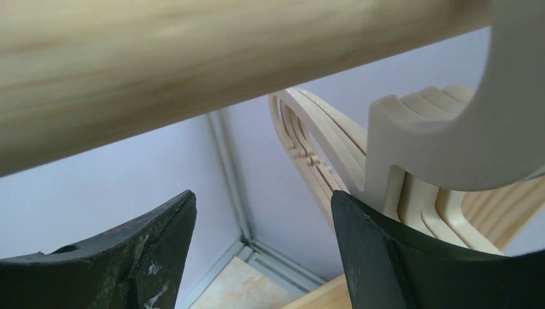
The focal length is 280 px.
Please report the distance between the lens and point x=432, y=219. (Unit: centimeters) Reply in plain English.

Close to 11.4 centimetres.

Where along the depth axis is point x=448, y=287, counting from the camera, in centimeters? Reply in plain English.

Depth: 5.4 centimetres.

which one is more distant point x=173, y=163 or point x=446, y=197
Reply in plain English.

Point x=173, y=163 is more distant.

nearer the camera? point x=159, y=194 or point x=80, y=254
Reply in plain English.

Point x=80, y=254 is closer.

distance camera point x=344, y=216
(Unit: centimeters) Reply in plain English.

It's about 12.4 centimetres away.

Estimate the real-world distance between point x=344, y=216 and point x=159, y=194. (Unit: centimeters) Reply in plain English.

About 40.4 centimetres.

